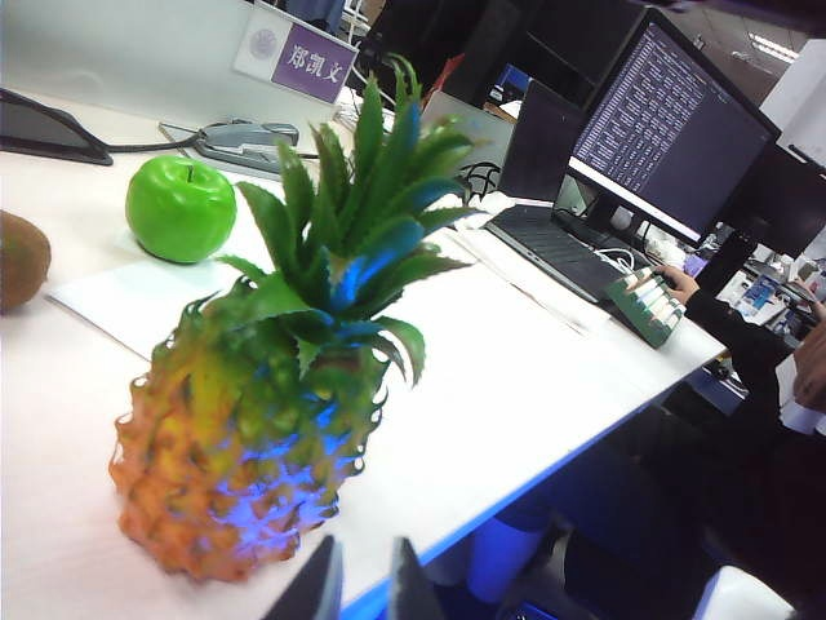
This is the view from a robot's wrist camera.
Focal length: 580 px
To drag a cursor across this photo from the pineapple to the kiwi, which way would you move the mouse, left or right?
Left.
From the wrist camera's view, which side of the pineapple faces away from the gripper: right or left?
Left.
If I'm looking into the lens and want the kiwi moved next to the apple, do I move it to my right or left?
Left.
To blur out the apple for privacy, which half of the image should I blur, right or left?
Left.
